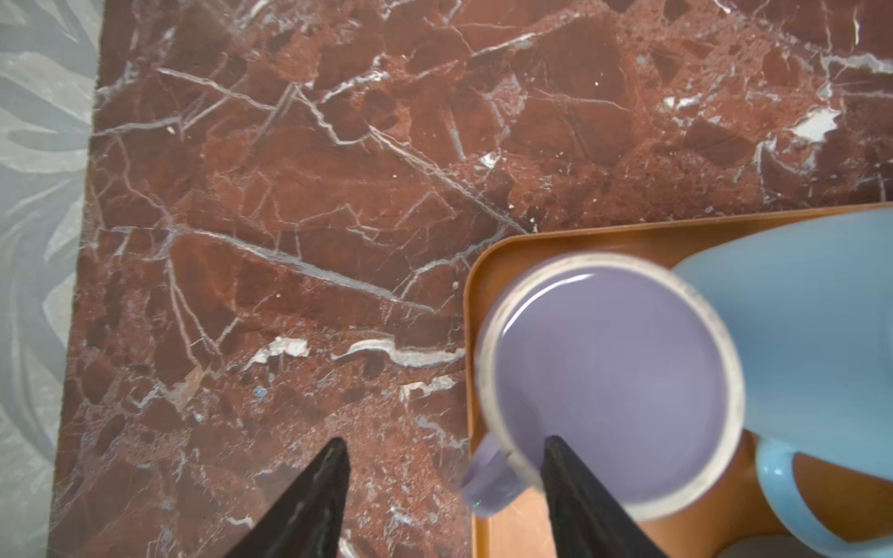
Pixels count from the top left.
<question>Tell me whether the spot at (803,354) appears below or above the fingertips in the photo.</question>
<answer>The spot at (803,354) appears above the fingertips in the photo.</answer>
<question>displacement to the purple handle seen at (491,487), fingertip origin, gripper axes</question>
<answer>The fingertips need to go 0.7 inches to the right, 1.3 inches down and 0.5 inches forward.</answer>
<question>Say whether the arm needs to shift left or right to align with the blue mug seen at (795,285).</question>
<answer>right</answer>
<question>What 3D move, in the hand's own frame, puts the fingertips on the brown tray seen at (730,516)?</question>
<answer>The TCP reaches the brown tray seen at (730,516) after a tool-frame translation of 5.6 inches to the right, 3.1 inches down and 1.0 inches forward.</answer>
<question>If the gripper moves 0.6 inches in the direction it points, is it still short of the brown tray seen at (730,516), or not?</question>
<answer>Yes.</answer>
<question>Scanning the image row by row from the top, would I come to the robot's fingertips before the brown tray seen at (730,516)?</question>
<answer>Yes.</answer>
